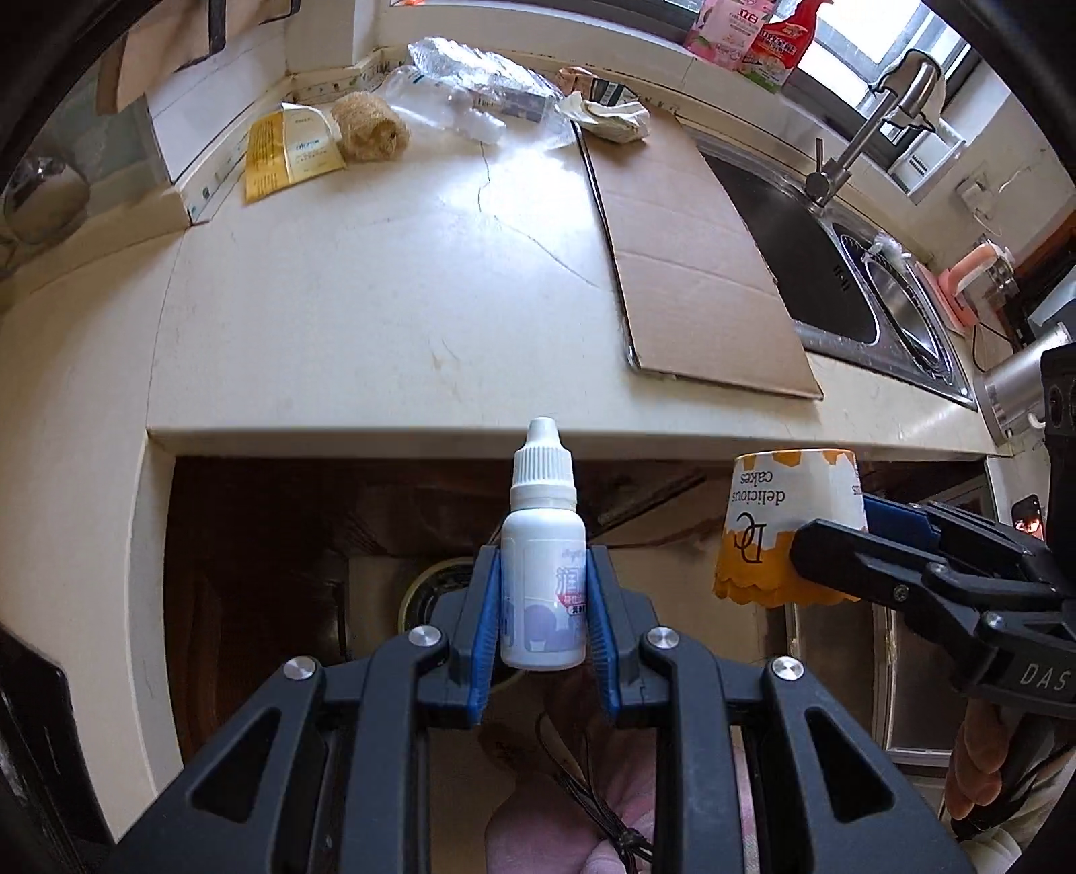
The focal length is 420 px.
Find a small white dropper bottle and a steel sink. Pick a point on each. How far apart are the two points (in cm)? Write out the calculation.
Small white dropper bottle: at (543, 579), depth ≈ 10.5 cm
Steel sink: at (841, 269), depth ≈ 44.7 cm
Gap in the image plane ≈ 55.4 cm
Depth gap = 44.7 − 10.5 = 34.2 cm
Distance = √(gap in the image plane² + depth gap²) = √(55.4² + 34.2²) = 65.1 cm
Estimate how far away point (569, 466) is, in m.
0.122
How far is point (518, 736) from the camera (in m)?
0.765
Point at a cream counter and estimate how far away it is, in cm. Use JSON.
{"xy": [377, 303], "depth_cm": 21.6}
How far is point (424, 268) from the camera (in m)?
0.231
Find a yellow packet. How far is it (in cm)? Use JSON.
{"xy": [290, 152], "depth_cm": 25.1}
